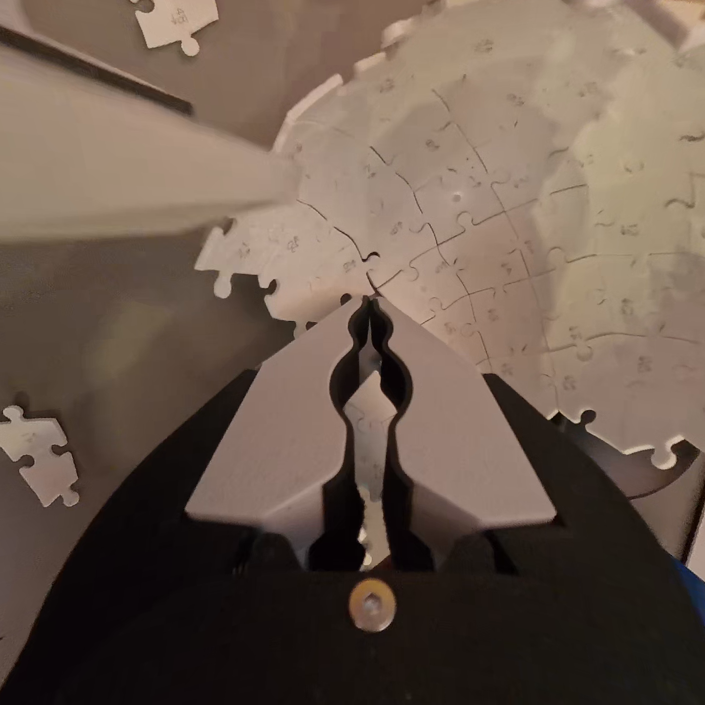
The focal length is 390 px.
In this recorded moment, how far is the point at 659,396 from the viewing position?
0.362 ft

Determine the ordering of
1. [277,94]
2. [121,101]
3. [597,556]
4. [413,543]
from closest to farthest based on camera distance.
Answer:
[121,101], [597,556], [277,94], [413,543]

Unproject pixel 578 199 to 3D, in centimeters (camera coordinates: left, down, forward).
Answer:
(-7.1, -4.8, 11.5)

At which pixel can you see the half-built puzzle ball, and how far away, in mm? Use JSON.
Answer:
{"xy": [559, 236], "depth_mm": 126}

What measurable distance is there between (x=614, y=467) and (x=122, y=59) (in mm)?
255

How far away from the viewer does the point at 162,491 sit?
0.230 feet

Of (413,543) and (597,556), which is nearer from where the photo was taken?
(597,556)

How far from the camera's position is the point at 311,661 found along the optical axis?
0.046 metres

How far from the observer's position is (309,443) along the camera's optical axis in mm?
77

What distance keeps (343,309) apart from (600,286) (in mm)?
85

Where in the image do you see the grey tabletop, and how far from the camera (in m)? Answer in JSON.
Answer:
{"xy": [33, 326], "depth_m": 0.155}

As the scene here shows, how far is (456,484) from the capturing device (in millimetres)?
69

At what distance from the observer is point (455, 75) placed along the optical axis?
88 mm

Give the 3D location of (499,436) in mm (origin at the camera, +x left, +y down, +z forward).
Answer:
(-30, 17, 78)

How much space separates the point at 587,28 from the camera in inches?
2.78

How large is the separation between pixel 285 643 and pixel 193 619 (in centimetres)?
1.2

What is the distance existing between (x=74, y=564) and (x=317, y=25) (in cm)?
16.9

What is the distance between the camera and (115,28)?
13.3 cm

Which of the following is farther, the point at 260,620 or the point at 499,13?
the point at 499,13
